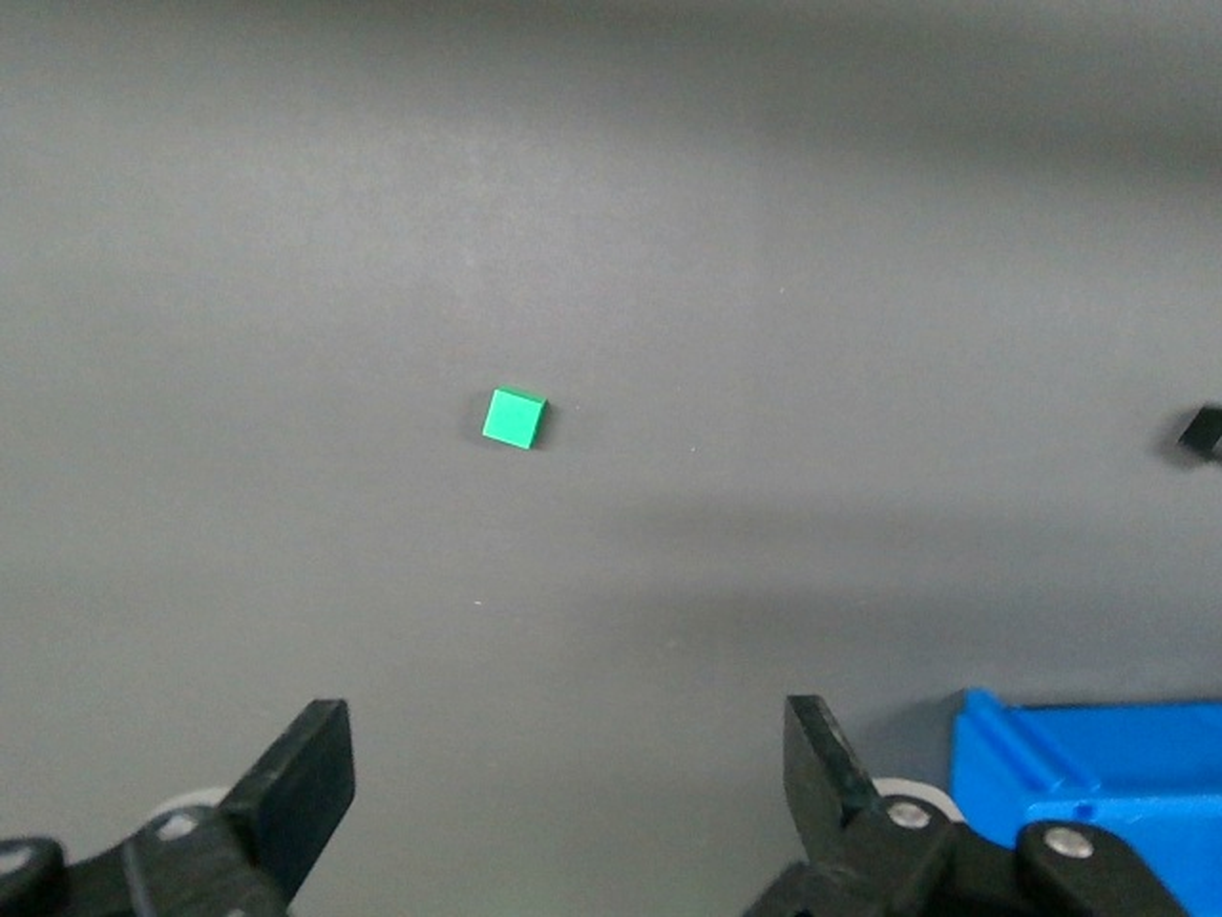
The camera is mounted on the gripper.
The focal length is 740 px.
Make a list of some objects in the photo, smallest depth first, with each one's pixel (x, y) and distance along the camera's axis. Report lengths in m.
blue plastic bin: [1150, 776]; 0.512 m
green cube: [514, 417]; 0.562 m

